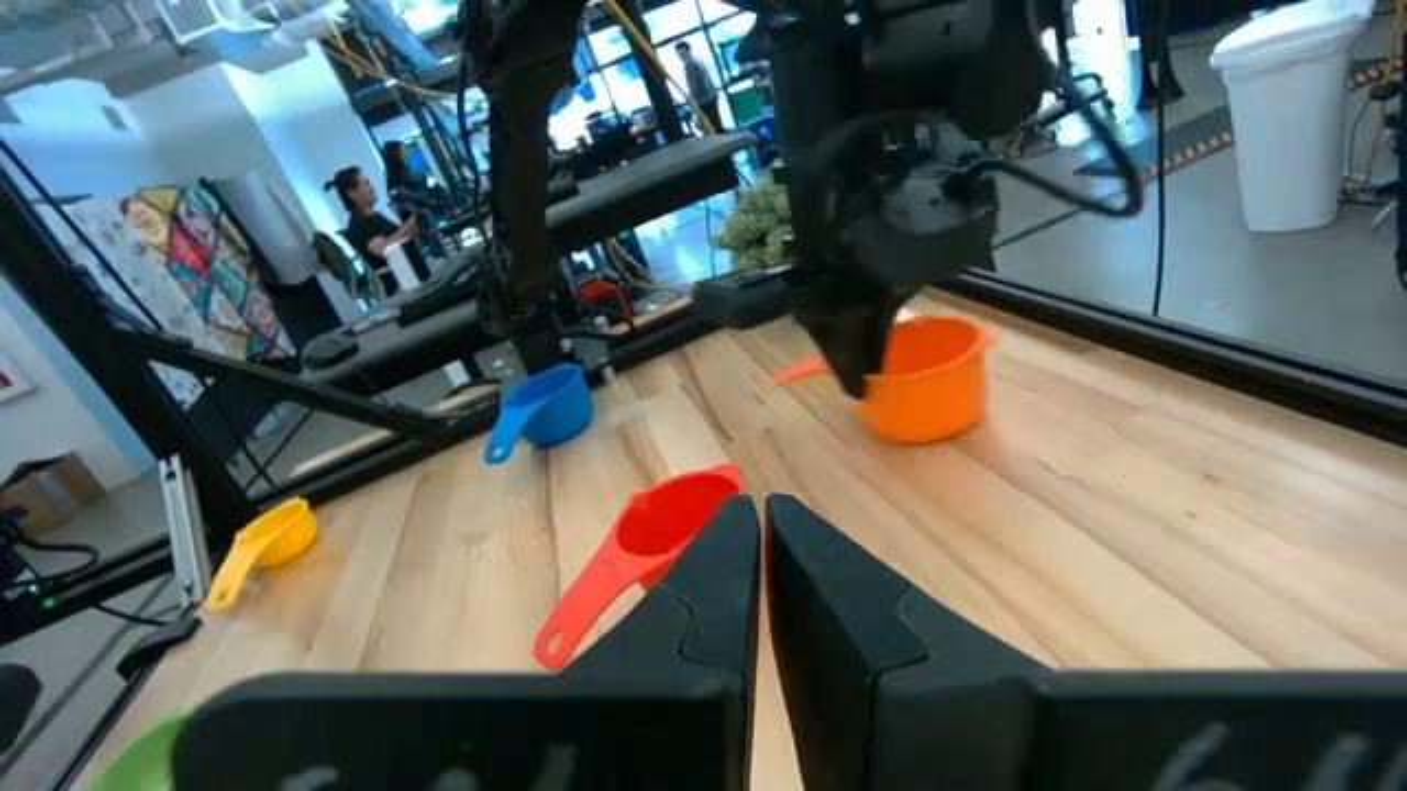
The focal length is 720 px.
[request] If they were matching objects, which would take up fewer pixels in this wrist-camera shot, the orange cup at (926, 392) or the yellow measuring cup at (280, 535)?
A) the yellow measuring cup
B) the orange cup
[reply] A
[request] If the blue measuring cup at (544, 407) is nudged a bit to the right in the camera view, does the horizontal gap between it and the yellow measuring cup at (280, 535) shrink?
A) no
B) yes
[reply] A
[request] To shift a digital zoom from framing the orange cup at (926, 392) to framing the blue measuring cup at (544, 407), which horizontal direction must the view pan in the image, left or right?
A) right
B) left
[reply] B
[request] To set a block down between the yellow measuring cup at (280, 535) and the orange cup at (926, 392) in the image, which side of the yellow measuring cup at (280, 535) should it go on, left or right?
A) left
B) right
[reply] B
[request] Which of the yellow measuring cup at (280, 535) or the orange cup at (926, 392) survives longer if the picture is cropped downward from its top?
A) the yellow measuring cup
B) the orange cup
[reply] A
